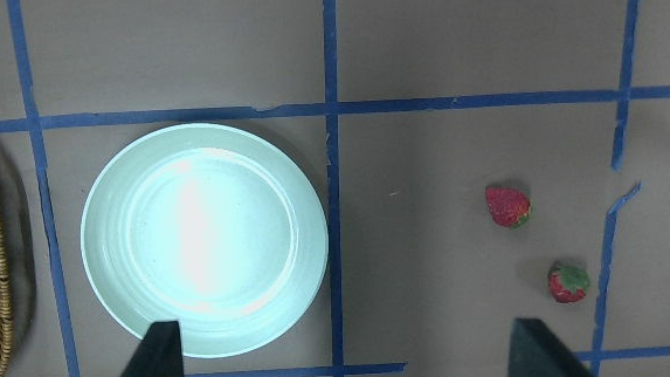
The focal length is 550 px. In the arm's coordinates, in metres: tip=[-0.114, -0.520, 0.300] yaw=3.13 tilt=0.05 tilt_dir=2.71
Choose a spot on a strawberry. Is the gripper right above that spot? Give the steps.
Strawberry: at (510, 208)
Spot straight below the gripper: (310, 167)
Offset right in the image ≈ 0.159 m
Offset up in the image ≈ -0.034 m
Image right, in the arm's axes = (cos(yaw), sin(yaw)) = (cos(3.13), sin(3.13)) = (-1.000, 0.012)
Image up, in the arm's axes = (-sin(yaw), cos(yaw)) = (-0.012, -1.000)
Move = offset right · image right + offset up · image up = 0.159 · (-1.000, 0.012) + (-0.034) · (-0.012, -1.000) = (-0.159, 0.036) m
New position = tip + move = (-0.114, -0.520) + (-0.159, 0.036) = (-0.273, -0.484) m
Length of the move = √((-0.159)² + 0.036²) = 0.163 m
Lined up (within 0.02 m)? 0.163 ≥ 0.02, so no
